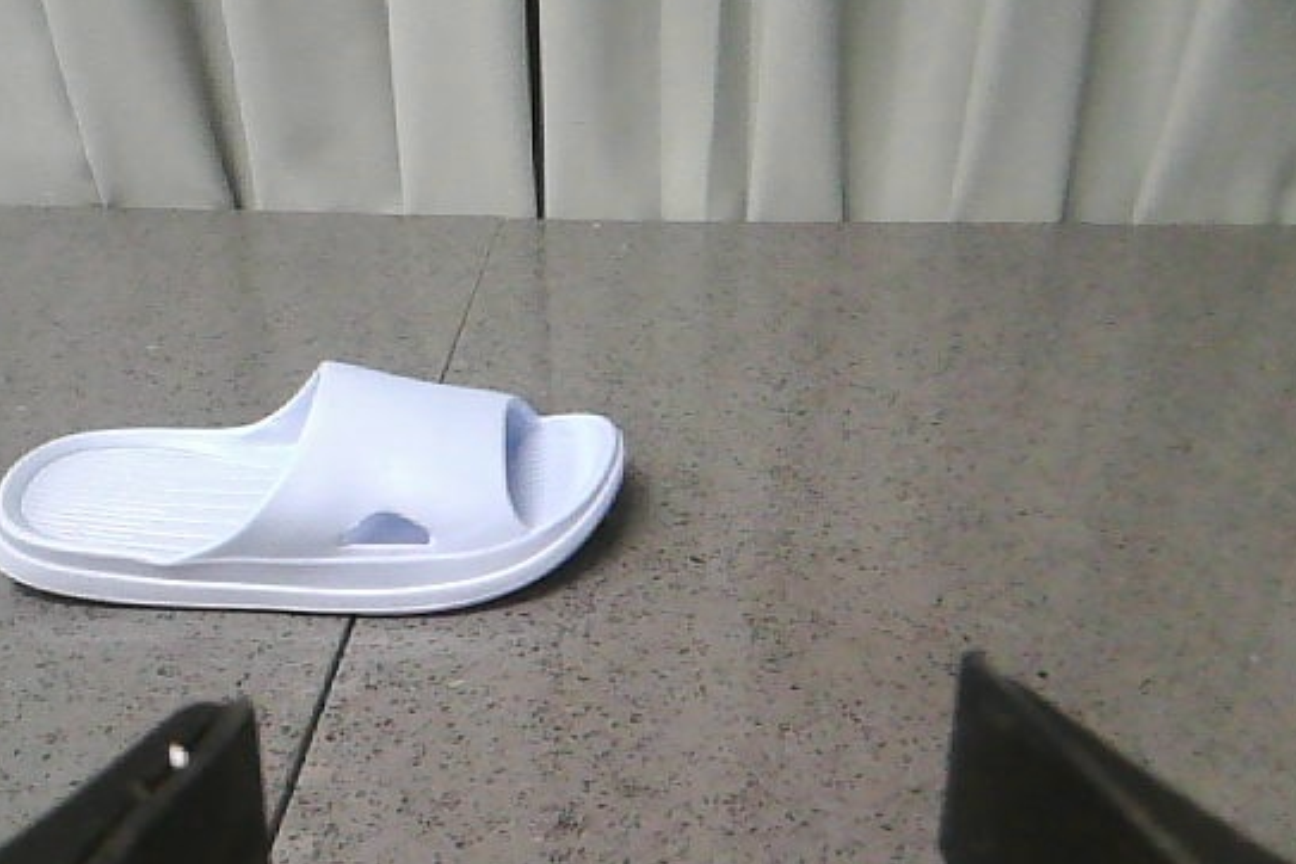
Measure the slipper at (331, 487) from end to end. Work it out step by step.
Real size ≈ 22.8 cm
Endpoints: (7, 475), (611, 499)
Size in the image = √((611 − 7)² + (499 − 475)²) = 604 px
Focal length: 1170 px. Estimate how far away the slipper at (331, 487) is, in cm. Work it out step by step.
Depth = focal length × real size / size in the image = 1170 × 22.8 / 604 = 44.2 cm
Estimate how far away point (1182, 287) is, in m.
0.653
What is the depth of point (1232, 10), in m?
0.662
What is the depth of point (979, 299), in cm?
64.4
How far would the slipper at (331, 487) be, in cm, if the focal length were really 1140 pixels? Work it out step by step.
Depth = focal length × real size / size in the image = 1140 × 22.8 / 604 = 43.0 cm
